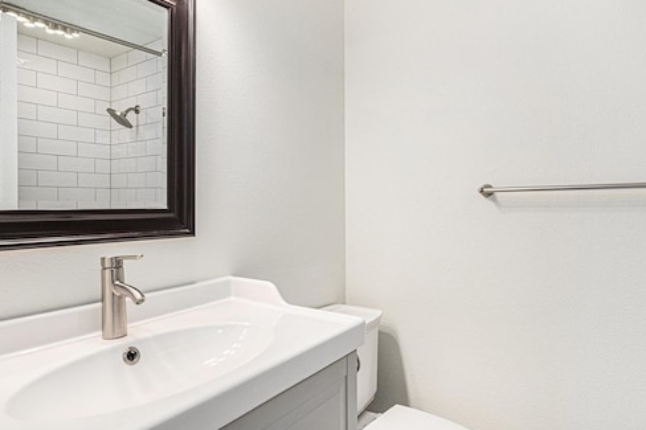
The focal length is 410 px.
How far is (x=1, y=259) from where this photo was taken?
80 cm

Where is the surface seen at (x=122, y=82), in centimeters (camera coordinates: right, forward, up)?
(-50, 100, 33)

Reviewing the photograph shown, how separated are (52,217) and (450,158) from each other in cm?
132

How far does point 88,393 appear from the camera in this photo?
76 cm

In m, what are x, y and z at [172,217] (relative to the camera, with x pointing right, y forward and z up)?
(-0.41, 1.10, -0.01)

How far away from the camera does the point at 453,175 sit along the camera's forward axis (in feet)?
5.24

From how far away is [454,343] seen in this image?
1.62 m

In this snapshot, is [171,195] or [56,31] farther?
[171,195]

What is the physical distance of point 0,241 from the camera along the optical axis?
30.9 inches

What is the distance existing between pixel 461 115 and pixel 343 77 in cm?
57

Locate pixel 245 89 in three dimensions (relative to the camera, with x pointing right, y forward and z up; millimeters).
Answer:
(-255, 1326, 413)

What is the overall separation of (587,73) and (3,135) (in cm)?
162

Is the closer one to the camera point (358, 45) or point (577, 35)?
point (577, 35)

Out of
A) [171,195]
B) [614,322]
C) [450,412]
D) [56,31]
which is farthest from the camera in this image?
[450,412]

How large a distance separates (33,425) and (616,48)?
1708 mm

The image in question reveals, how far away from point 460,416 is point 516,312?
1.56 feet

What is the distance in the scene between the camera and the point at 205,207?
3.94 feet

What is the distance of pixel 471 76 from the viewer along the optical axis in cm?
155

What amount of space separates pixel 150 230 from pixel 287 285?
24.1 inches

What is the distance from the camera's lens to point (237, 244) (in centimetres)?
131

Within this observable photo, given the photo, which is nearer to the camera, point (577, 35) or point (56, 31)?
point (56, 31)

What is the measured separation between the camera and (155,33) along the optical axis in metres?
1.07

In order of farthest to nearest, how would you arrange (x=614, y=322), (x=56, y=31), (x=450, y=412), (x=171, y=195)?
(x=450, y=412), (x=614, y=322), (x=171, y=195), (x=56, y=31)
